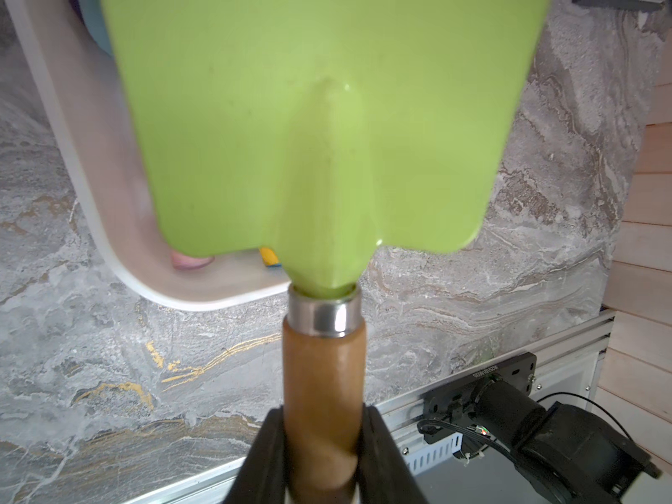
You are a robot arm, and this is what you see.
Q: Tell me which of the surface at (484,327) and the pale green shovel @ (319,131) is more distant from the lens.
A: The surface at (484,327) is further.
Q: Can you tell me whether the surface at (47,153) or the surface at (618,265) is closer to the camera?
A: It looks like the surface at (47,153) is nearer.
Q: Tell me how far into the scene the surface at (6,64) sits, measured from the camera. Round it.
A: 14 centimetres.
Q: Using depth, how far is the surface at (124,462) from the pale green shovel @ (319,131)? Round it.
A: I get 29 centimetres.
